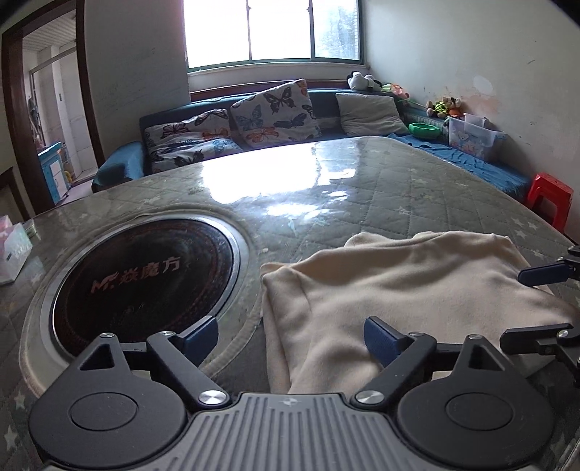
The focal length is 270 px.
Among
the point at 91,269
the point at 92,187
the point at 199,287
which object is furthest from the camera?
the point at 92,187

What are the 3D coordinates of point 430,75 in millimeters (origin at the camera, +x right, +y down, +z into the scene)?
(1292, -1665, 1824)

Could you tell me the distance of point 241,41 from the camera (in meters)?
2.070

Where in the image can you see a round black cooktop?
(145, 279)

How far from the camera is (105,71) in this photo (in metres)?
1.250

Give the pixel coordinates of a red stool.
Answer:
(551, 198)

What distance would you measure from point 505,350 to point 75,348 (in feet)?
1.116

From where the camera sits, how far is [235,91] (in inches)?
80.39

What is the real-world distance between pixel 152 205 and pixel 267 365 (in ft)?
1.092

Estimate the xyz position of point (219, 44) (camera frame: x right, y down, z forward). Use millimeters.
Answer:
(-728, -2114, 2015)

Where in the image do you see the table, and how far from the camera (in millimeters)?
(399, 188), 379 millimeters

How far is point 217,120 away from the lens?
1.659 metres

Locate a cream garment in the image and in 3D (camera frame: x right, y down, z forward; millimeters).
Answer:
(392, 290), at (74, 26, 186)

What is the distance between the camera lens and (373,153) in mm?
524

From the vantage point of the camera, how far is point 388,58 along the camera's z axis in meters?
2.195

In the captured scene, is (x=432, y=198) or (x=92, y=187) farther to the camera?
(x=92, y=187)

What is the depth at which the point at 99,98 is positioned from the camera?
1.352 meters

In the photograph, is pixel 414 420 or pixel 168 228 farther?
pixel 168 228

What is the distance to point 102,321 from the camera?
201 mm

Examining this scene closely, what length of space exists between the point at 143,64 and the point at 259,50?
133.7 cm

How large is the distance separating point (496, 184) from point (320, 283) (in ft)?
5.110
